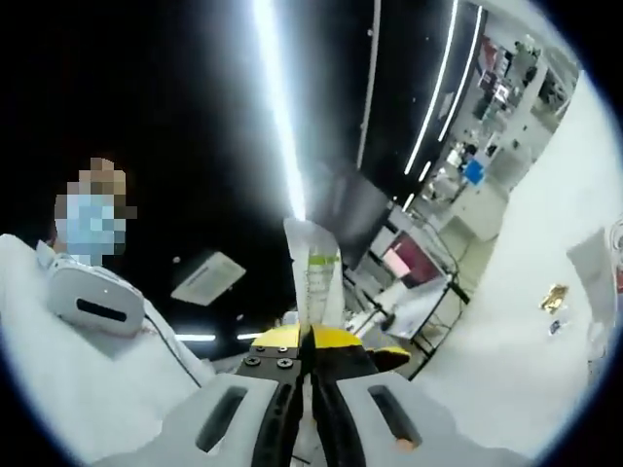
In camera coordinates, point [464, 140] has a depth of 3.7m.
Comparing point [469, 236] with point [441, 353], the nearer to the camera is point [441, 353].
From where the picture was taken, point [208, 264] is about 2.5m away.
Along the camera's viewing axis, point [362, 102] is 2.5m out.
